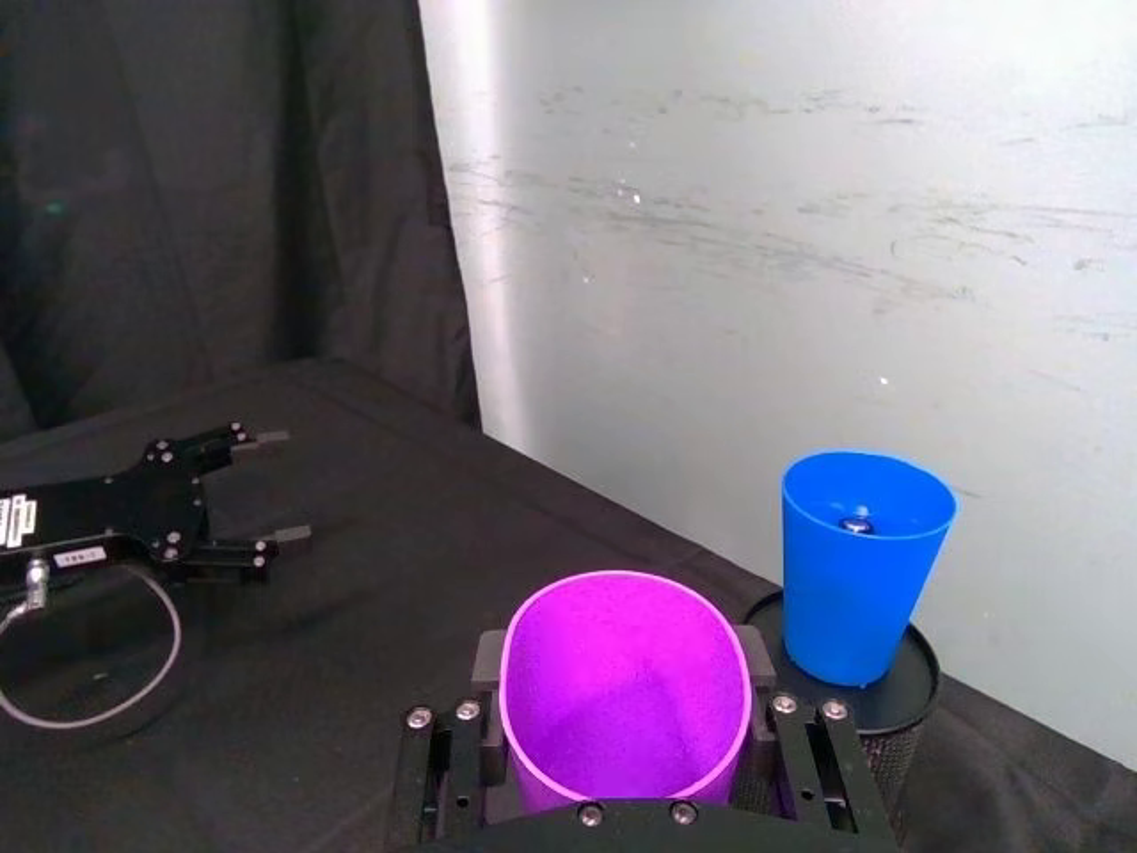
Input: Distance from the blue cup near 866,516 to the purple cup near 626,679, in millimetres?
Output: 172 mm
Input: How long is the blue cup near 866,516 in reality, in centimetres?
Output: 9.3 cm
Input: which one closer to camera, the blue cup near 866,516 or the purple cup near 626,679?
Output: the purple cup
